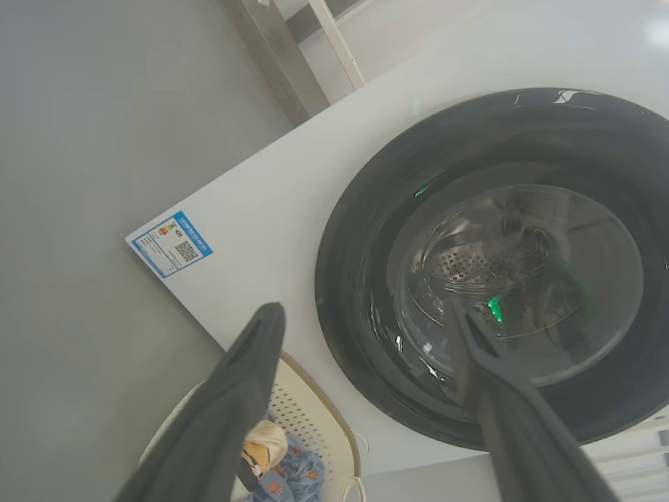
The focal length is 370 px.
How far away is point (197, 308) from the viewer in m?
0.581

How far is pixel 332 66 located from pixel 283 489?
3.843 ft

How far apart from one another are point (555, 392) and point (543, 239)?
219mm

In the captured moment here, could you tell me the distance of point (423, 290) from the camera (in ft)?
1.718

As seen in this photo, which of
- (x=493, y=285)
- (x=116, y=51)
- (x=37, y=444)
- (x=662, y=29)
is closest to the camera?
(x=662, y=29)

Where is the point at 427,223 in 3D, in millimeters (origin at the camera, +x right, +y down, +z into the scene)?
(114, -33, 448)

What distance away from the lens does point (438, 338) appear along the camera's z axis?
1.780 ft

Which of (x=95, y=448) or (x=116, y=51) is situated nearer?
(x=95, y=448)

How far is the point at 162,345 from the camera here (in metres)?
0.561

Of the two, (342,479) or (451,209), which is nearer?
(451,209)

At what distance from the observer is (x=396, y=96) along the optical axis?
0.383 meters

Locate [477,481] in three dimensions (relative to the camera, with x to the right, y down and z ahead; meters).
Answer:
(0.574, 0.932, 1.389)

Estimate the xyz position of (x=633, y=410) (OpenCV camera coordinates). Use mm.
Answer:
(392, 209, 429)

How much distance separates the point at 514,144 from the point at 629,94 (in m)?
0.118

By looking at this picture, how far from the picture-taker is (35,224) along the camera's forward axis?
1.607 ft

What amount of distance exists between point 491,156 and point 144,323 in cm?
51.1

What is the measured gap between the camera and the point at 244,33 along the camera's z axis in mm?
1128

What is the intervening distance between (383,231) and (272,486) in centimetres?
40.9

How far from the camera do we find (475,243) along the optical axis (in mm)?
482

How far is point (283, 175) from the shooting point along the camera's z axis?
1.480 feet

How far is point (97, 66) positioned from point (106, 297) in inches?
16.58

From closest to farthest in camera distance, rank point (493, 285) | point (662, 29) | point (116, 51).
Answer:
point (662, 29)
point (493, 285)
point (116, 51)

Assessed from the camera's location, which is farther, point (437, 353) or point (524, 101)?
point (437, 353)
